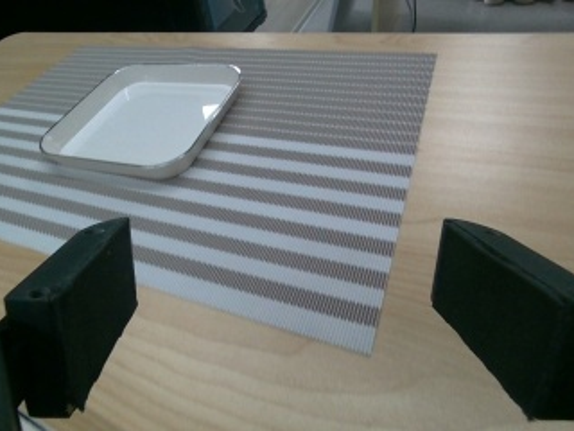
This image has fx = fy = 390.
Camera distance of the striped placemat located at 321,169? 28.3 cm
What's the distance from my viewpoint to the point at 465,79? 33.7 cm
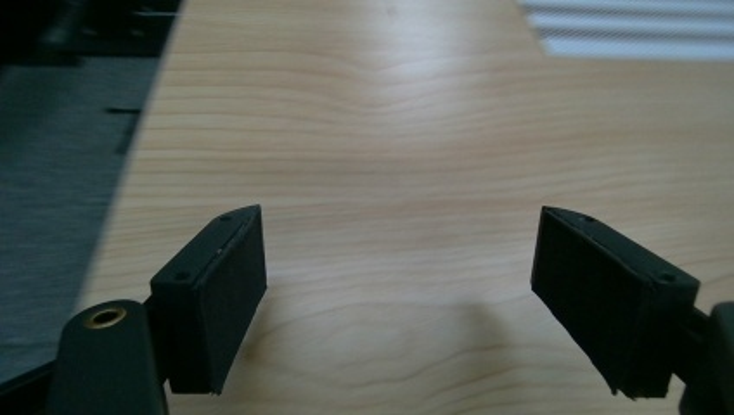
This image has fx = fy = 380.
Camera distance of the striped mat located at 632,35? 20.5 cm
What's the distance from my viewpoint to the point at 40,173? 112.7 cm
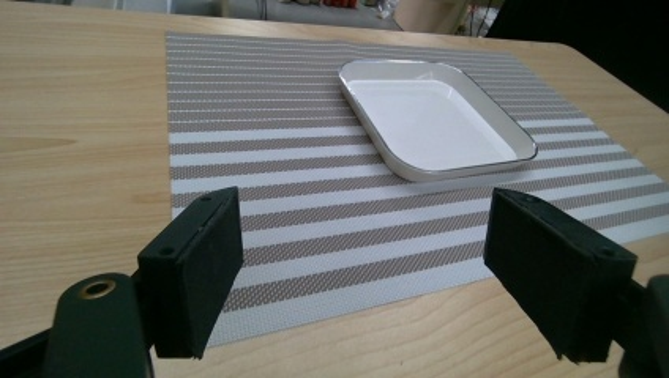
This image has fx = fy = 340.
Camera distance of the point at 317,348? 16.7 cm
What's the distance from my viewpoint to the striped placemat located at 269,148? 25.1 cm
